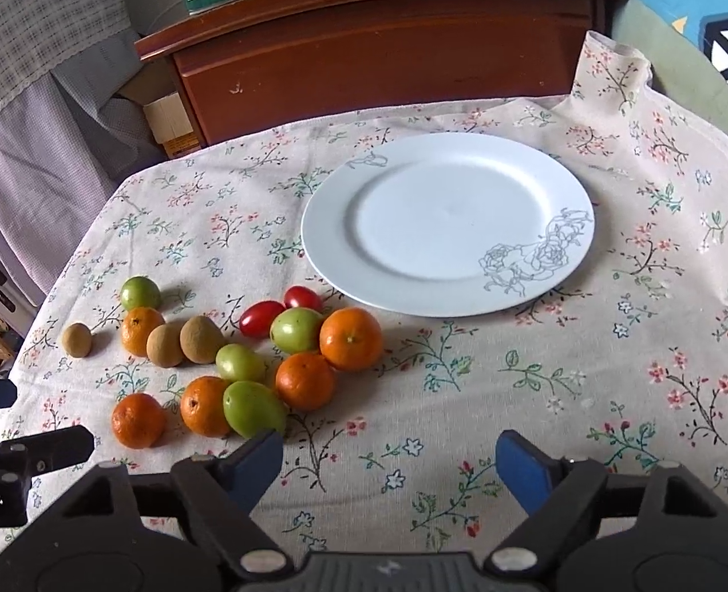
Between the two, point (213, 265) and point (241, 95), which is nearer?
point (213, 265)

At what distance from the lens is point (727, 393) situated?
162 millimetres

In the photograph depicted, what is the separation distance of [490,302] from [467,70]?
278mm

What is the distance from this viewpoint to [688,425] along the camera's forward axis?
0.16 metres

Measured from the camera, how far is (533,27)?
1.078ft

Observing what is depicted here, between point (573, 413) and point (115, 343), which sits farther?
point (115, 343)

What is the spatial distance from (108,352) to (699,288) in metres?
0.42

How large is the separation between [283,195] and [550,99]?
0.942 feet

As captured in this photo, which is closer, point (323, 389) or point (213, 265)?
point (323, 389)

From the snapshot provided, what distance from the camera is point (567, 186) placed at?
0.28m

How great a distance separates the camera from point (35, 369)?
0.28 metres

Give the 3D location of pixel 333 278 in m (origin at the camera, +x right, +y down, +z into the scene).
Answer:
(-0.019, -0.011, 0.259)

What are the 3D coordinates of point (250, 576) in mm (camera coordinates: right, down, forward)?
(-17, 40, 51)

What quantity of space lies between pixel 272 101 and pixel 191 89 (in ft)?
0.31

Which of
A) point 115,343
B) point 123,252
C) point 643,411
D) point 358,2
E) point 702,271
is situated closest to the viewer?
point 643,411

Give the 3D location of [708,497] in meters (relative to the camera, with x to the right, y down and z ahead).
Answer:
(0.069, 0.039, 0.058)

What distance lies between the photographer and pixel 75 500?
0.06m

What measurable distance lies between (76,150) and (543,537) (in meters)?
0.69

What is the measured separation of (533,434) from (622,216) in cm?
19.3

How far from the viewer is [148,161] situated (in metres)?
0.61

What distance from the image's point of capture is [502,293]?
8.96 inches

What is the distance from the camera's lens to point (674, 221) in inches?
10.09

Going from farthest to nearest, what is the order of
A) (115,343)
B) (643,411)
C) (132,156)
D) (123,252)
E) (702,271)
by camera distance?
(132,156), (123,252), (115,343), (702,271), (643,411)
